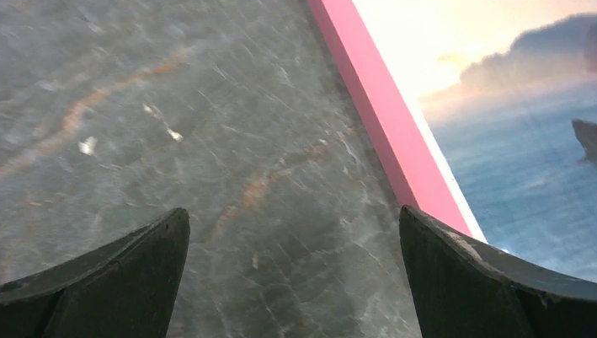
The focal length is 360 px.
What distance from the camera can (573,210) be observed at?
202 mm

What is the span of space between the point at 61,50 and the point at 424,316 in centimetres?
24.7

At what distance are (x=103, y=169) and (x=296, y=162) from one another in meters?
0.106

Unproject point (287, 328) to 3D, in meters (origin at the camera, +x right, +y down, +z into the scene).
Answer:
(-0.005, 0.076, 0.174)

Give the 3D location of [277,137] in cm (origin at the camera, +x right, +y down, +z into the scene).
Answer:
(-1.2, -1.8, 21.3)

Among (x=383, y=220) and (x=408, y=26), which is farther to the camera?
(x=408, y=26)

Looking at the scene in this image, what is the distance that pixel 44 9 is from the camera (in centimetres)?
23.4

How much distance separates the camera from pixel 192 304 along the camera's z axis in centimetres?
17.4

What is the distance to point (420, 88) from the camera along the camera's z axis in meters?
0.228

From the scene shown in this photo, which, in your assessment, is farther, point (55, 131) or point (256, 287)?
point (55, 131)

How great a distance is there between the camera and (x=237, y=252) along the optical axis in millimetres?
186

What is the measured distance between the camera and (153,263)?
0.111 meters

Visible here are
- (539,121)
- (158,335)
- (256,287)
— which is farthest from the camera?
(539,121)

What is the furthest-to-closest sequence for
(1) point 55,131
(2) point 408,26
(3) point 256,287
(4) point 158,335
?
(2) point 408,26 → (1) point 55,131 → (3) point 256,287 → (4) point 158,335

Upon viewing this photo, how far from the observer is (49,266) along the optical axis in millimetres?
174

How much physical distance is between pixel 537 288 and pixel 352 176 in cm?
14.1

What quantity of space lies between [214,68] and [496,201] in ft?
0.602

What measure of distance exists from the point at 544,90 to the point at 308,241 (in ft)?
0.592

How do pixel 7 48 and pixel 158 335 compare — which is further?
pixel 7 48

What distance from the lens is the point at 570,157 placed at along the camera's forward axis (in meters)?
0.214

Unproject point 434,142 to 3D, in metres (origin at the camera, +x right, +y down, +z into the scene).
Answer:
(0.079, -0.016, 0.213)

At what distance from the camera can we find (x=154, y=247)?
0.366 ft

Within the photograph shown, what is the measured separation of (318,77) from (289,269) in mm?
120
